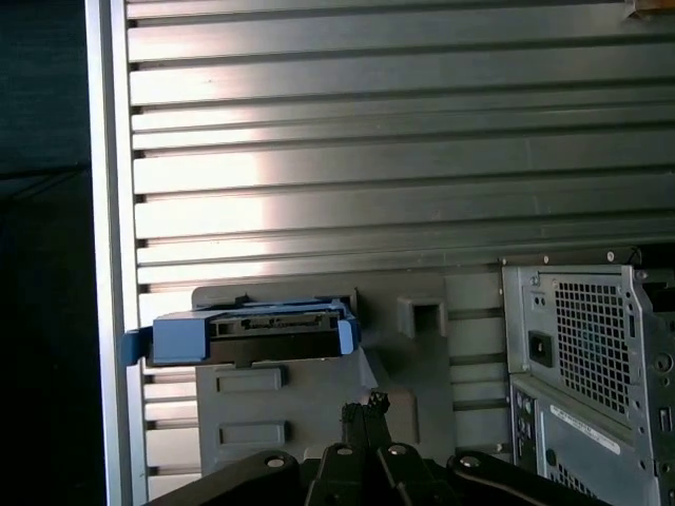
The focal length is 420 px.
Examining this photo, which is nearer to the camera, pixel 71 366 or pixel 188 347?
pixel 188 347

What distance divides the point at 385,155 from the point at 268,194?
0.108 m

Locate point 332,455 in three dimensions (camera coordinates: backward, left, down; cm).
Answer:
(-10.8, 0.1, 5.2)

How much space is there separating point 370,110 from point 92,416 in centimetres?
118.7

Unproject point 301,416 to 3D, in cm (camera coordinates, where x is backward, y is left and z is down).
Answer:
(-35.3, 3.1, 13.5)

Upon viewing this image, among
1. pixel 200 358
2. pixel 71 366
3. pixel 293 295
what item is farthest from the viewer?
pixel 71 366

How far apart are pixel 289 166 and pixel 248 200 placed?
47mm

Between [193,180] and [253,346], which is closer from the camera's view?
[253,346]

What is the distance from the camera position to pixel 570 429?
26.3 cm

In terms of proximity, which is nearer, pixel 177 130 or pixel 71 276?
pixel 177 130

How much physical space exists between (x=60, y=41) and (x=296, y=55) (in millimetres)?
1177

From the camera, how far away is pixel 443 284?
1.185ft

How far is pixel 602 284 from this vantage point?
0.244 m

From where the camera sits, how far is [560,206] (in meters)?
0.367

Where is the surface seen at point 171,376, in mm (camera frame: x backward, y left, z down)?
(-362, 145, 104)

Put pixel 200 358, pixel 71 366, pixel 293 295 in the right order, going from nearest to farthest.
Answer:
pixel 200 358
pixel 293 295
pixel 71 366

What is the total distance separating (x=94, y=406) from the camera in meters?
1.136

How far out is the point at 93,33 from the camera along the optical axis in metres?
0.368

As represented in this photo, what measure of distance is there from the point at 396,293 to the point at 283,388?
125mm

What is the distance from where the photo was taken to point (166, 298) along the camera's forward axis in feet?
1.191

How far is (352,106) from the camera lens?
368 mm

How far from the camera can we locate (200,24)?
0.369 meters

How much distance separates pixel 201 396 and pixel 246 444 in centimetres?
5.4
